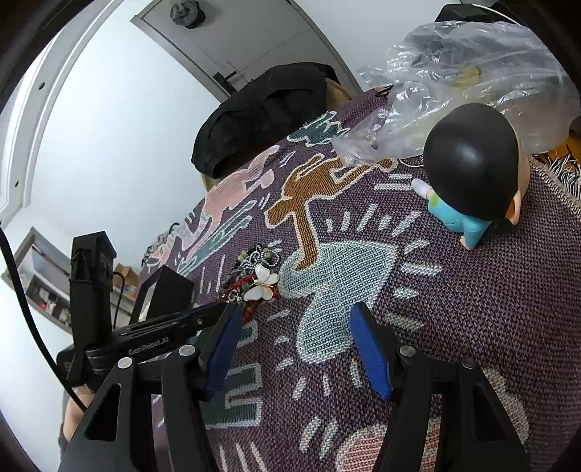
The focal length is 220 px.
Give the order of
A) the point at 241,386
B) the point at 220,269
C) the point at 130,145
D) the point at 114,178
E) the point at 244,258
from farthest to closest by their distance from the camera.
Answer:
1. the point at 114,178
2. the point at 130,145
3. the point at 220,269
4. the point at 244,258
5. the point at 241,386

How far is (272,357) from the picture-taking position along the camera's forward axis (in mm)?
170

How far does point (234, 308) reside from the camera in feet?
0.365

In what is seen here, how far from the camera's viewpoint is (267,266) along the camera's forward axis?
0.238 m

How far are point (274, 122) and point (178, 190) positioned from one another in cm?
147.7

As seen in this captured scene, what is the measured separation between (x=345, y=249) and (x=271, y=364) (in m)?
0.115

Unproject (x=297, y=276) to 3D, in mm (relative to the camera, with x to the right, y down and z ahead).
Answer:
(3, 24, 206)

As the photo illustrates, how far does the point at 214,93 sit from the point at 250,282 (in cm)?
158.2

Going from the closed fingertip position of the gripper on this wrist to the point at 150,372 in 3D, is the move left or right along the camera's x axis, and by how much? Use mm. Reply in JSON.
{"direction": "left", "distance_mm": 55}

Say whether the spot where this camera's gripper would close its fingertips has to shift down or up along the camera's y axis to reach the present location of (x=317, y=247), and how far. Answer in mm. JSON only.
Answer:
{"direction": "up", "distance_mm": 39}

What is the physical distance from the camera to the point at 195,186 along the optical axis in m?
1.691

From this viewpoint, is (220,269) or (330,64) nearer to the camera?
(220,269)

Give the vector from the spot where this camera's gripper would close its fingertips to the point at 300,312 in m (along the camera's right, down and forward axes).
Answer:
(0.005, 0.015, 0.051)

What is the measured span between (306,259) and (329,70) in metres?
0.653

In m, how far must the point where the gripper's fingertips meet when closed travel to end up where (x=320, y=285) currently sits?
0.059

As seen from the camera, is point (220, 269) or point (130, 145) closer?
point (220, 269)

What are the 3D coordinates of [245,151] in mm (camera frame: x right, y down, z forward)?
(-140, -284, 593)

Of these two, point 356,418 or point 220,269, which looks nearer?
point 356,418

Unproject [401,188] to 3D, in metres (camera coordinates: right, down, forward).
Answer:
(0.099, -0.056, 0.185)

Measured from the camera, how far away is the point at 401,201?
17.8cm

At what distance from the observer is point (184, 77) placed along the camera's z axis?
107.8cm

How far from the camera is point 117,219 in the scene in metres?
1.700

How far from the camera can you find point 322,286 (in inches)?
7.14

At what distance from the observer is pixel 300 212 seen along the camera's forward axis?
258 millimetres

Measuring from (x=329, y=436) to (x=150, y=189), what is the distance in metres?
2.067

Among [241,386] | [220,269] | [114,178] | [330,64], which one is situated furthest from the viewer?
[114,178]

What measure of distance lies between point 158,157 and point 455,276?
6.348 ft
